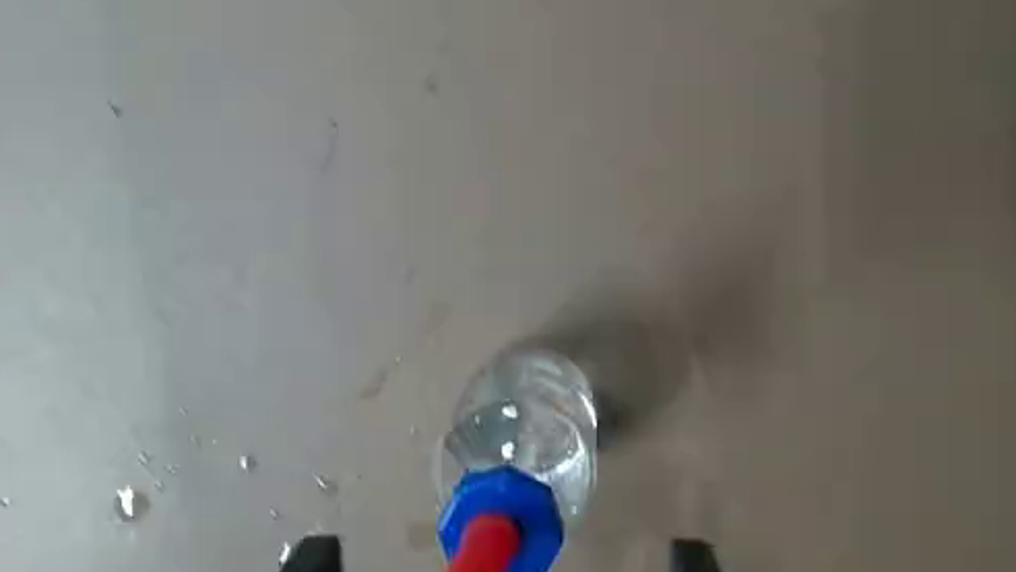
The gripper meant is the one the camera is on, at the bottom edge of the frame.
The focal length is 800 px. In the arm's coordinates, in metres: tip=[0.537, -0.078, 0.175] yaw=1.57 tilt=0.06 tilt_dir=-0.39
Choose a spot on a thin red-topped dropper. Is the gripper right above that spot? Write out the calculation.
Thin red-topped dropper: pixel (490, 542)
Where the gripper would land: (541, 366)
Error right in the image ≈ -0.010 m
Error up in the image ≈ -0.023 m
Image right, in the arm's axes = (cos(yaw), sin(yaw)) = (cos(1.57), sin(1.57)) = (0.001, 1.000)
Image up, in the arm's axes = (-sin(yaw), cos(yaw)) = (-1.000, 0.001)
Move = error right · image right + error up · image up = -0.010 · (0.001, 1.000) + (-0.023) · (-1.000, 0.001) = (0.023, -0.010) m
Target = tip + move = (0.537, -0.078) + (0.023, -0.010) = (0.560, -0.088) m
Distance to move = √(0.023² + (-0.010)²) = 0.025 m
Lined up (within 0.02 m)? 0.025 ≥ 0.02, so no
